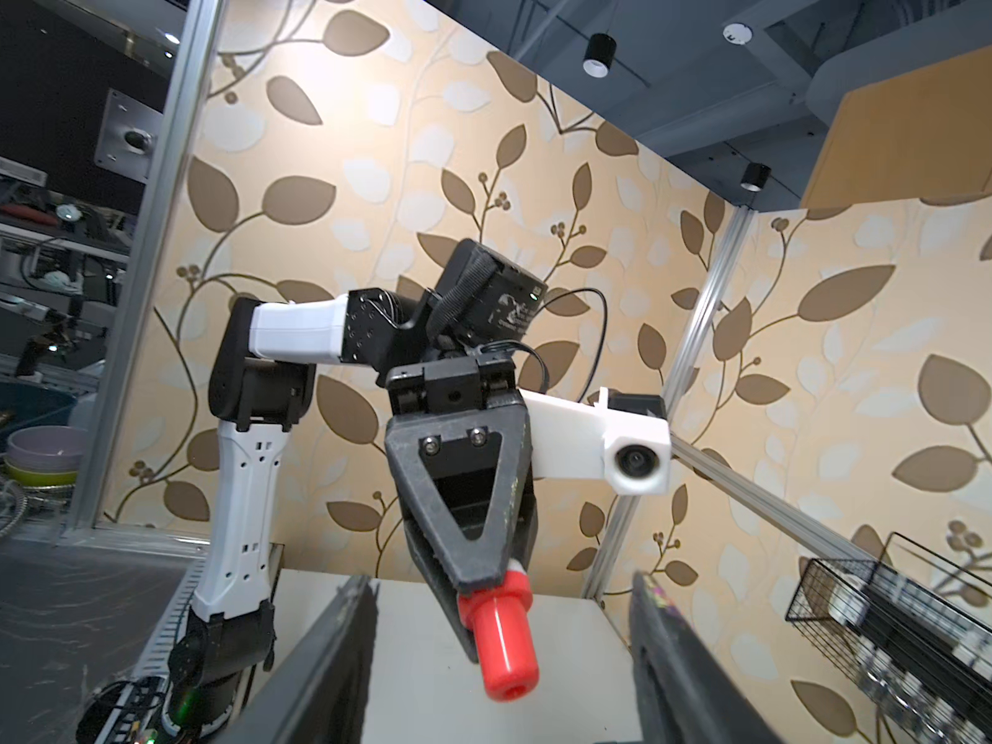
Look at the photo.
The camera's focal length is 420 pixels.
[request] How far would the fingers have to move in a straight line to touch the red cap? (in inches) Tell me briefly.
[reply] The separation between the fingertips and the red cap measures 2.3 inches.
